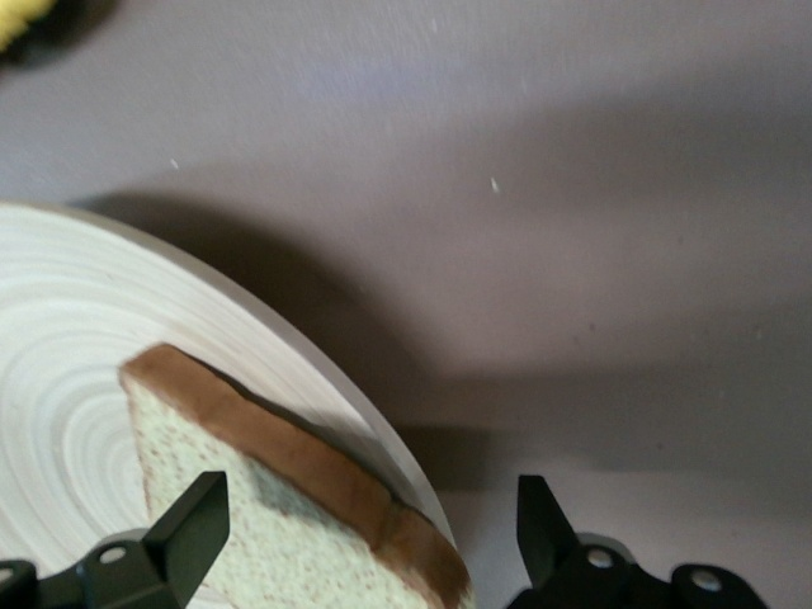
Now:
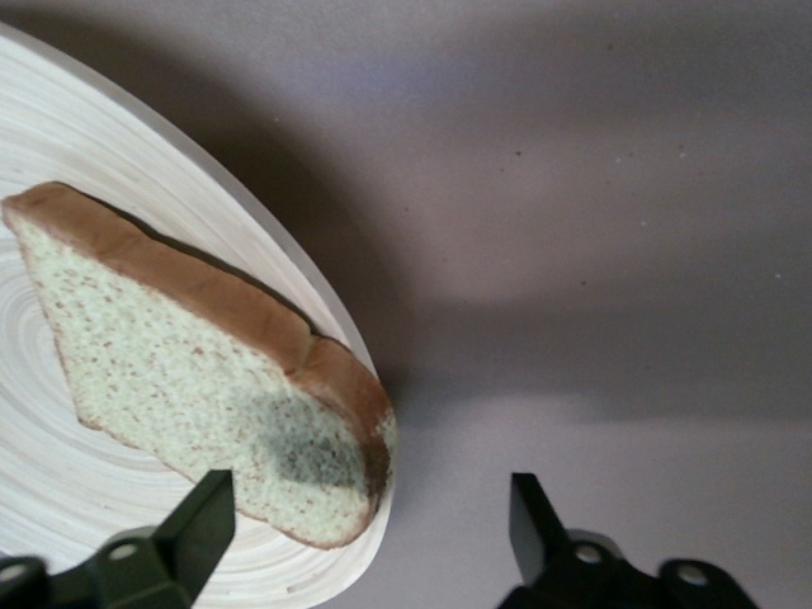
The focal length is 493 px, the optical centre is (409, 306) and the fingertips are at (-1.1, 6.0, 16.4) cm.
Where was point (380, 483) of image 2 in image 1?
out of view
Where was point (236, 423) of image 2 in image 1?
[314, 583]
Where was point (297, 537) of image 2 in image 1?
out of view
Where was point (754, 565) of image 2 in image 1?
out of view
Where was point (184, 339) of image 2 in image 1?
[272, 502]
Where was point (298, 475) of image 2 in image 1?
out of view
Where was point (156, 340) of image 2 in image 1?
[243, 498]
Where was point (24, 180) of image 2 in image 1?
[138, 340]
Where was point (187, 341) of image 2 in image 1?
[274, 505]
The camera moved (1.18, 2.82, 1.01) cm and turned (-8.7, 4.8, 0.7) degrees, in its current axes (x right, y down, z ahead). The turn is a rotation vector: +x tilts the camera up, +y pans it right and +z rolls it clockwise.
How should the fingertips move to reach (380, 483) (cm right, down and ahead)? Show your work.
Same point in image 1: out of view, so can't triangulate
Depth by eye ≈ 15.4 cm
Right of the camera = (x - centre x) * depth / focal length = (380 - 409) * 15.4 / 493 = -0.9 cm
Down from the camera = (y - centre y) * depth / focal length = (483 - 306) * 15.4 / 493 = 5.5 cm
From the fingertips = (right, down, depth) - fingertips = (-0.9, 5.5, 15.4) - (-1.1, 6.0, 16.4) = (0.2, -0.5, -1.0) cm
Would the fingertips close on that exact spot? yes
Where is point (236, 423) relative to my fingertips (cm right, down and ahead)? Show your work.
Same point in image 1: (314, 583)
Lens distortion: small
Corrected for the turn = (314, 583) rotated by (8.7, -4.8, -0.7) degrees = (281, 497)
Parallax in y = 497 - 423 = 74 px
Pixels from centre = 497 - 306 = 191 px
Depth = (focal length * move down - pixels from centre * move ahead) / parallax = (493 * 2.82 - 191 * 1.01) / 74 = (1390.26 - 192.91) / 74 = 1197.35 / 74 = 16.2 cm
Right of the camera = (x - centre x) * depth / focal length = (236 - 409) * 16.2 / 493 = -5.7 cm
Down from the camera = (y - centre y) * depth / focal length = (423 - 306) * 16.2 / 493 = 3.8 cm
From the fingertips = (right, down, depth) - fingertips = (-5.7, 3.8, 16.2) - (-1.1, 6.0, 16.4) = (-4.6, -2.2, -0.2) cm
Would the fingertips close on that exact spot? no
